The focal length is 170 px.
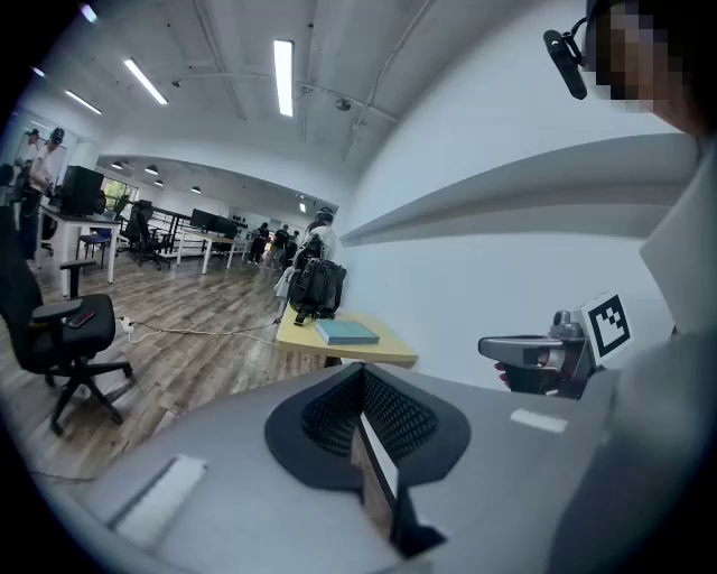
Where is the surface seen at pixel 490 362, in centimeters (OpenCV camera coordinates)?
(41.9, 25.8, 43.7)

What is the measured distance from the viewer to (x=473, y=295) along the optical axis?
579 millimetres

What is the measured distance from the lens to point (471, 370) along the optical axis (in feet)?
1.601

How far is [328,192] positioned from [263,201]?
3304 mm

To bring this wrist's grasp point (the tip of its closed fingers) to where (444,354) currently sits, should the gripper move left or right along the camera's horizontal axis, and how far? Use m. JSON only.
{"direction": "right", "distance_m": 0.332}

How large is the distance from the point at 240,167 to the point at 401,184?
3334 millimetres

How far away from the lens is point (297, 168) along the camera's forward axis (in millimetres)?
2864

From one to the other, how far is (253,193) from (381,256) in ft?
19.255

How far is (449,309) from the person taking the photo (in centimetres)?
66.5

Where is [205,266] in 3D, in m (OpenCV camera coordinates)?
(-3.057, -0.329, 2.639)

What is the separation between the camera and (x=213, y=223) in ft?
9.268

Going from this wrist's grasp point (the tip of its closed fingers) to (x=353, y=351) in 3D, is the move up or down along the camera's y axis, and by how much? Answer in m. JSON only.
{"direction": "down", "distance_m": 0.206}

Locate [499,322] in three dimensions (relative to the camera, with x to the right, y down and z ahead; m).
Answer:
(0.454, 0.129, 0.454)

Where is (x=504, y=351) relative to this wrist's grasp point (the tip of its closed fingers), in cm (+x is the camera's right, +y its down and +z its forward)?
(16.9, 3.1, 5.1)

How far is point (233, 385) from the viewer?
92.0cm

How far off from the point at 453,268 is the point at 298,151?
3727 mm

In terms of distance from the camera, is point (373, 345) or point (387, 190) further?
point (387, 190)

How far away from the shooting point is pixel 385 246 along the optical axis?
58.38 inches

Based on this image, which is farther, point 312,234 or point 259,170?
point 259,170

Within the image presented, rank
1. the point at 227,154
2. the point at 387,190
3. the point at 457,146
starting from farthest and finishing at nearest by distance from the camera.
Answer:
the point at 227,154 → the point at 387,190 → the point at 457,146

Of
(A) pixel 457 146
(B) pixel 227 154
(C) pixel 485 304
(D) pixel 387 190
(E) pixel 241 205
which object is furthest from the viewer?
(E) pixel 241 205

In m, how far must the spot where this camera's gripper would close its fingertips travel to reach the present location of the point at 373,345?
0.642

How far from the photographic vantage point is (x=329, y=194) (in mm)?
3150

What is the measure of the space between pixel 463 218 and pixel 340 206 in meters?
2.962

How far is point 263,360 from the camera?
1.323m

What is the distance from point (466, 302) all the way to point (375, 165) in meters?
2.339

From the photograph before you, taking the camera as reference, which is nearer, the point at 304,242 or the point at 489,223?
the point at 489,223
